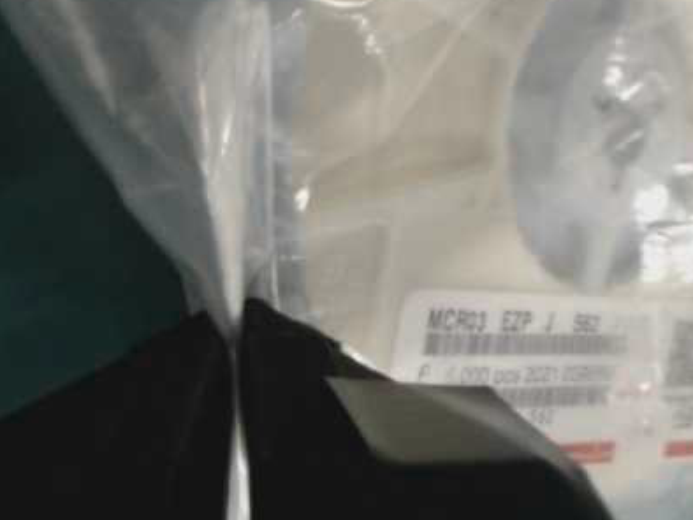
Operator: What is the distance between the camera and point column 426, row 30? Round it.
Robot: ~0.18 m.
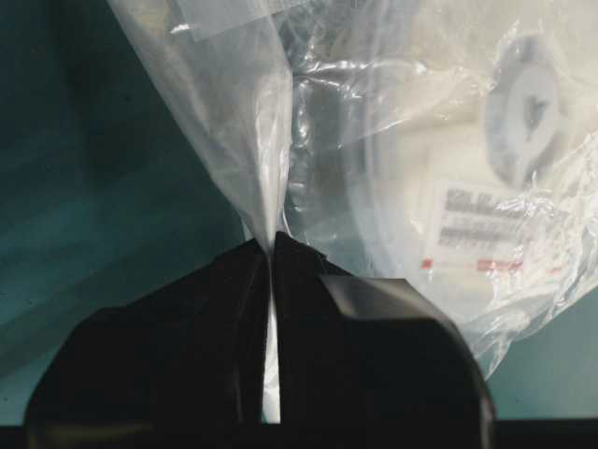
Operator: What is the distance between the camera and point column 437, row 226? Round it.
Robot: ~0.21 m.
